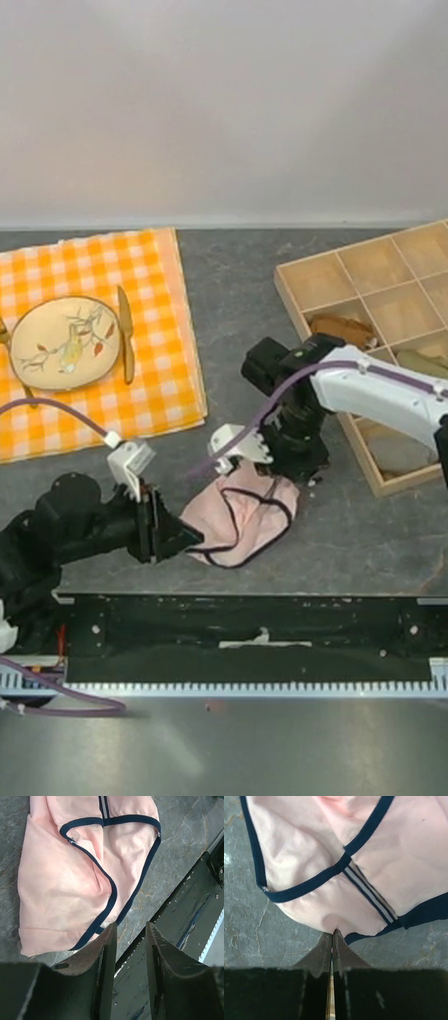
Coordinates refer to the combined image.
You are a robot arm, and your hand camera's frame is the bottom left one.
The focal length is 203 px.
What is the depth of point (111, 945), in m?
0.110
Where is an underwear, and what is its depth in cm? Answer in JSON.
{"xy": [68, 881], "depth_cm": 19.9}
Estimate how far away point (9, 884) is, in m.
0.171
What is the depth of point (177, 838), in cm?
34.2
